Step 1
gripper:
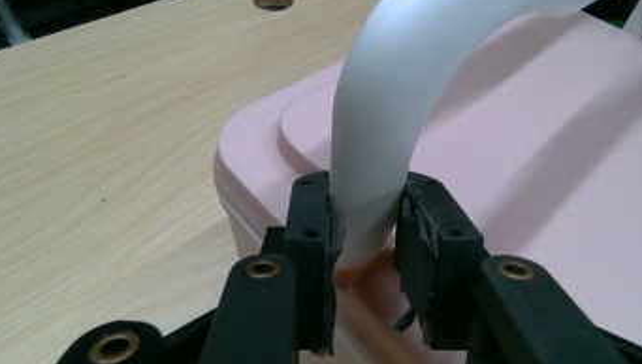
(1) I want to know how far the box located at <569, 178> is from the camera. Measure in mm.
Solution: 147
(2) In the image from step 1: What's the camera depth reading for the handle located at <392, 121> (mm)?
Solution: 82
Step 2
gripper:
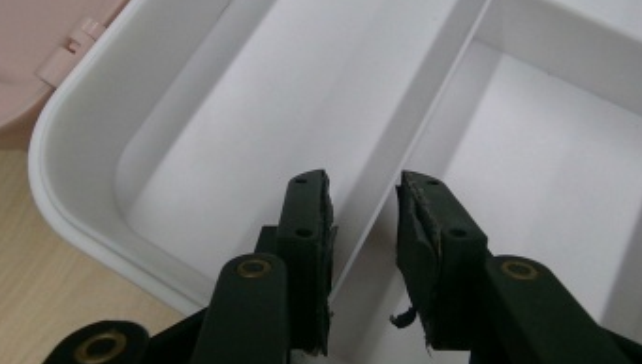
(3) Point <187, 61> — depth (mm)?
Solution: 136
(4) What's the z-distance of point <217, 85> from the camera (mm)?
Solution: 135
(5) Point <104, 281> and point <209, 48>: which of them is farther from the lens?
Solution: point <104, 281>
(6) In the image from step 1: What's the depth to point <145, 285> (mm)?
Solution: 267
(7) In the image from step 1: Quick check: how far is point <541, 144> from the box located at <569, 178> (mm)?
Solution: 18
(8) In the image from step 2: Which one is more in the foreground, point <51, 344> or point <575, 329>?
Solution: point <575, 329>
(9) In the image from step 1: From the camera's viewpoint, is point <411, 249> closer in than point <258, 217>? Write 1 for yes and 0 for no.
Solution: 1
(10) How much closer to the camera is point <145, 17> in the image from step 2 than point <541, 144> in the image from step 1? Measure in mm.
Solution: 45
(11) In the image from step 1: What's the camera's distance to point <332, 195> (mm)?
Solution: 96
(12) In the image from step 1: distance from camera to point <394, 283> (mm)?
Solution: 100
